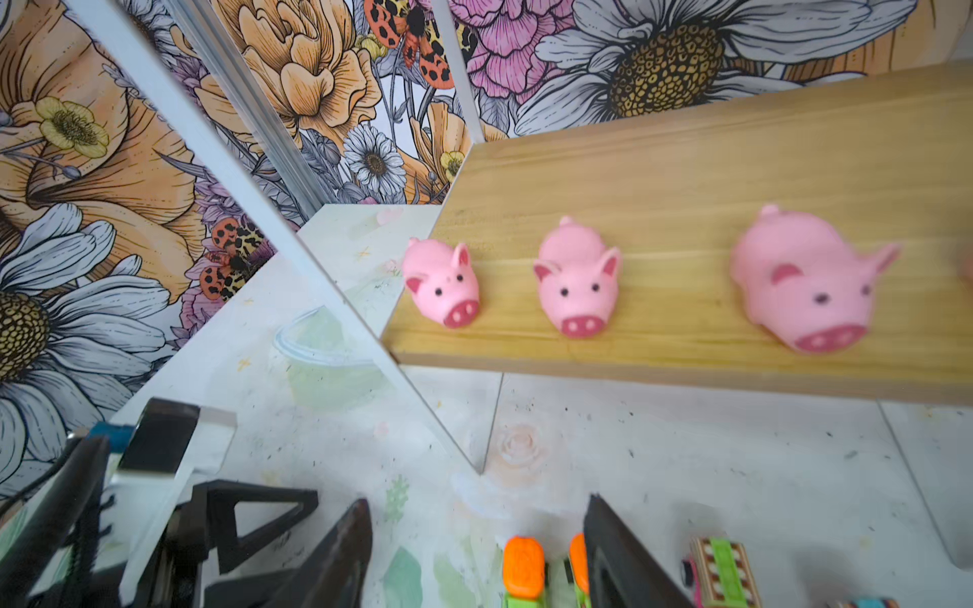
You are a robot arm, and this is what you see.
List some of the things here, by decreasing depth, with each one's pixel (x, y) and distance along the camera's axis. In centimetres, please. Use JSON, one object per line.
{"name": "wooden shelf board", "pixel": [604, 157], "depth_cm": 21.8}
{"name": "orange and green toy", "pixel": [524, 566], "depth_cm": 20.5}
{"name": "pink pig toy", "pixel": [441, 280], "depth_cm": 14.8}
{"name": "pink pig toy", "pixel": [576, 274], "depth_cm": 12.7}
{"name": "pink pig toy", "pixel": [799, 280], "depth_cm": 10.3}

